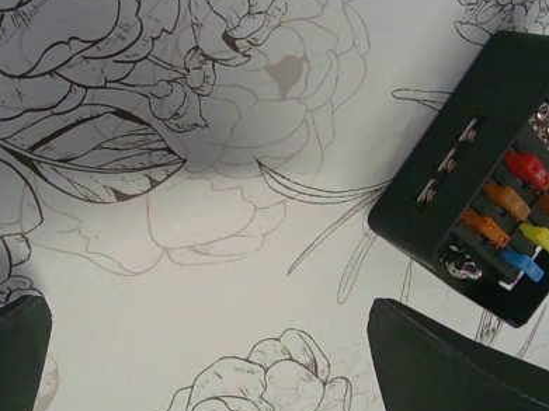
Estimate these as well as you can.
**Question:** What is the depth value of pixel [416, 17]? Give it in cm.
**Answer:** 19.0 cm

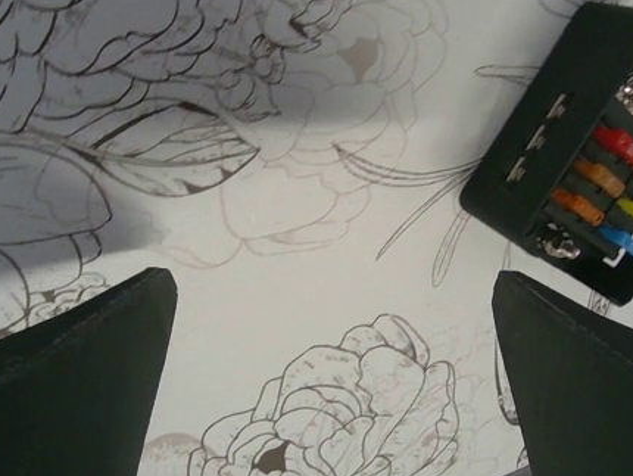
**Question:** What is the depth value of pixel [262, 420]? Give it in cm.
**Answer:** 21.6 cm

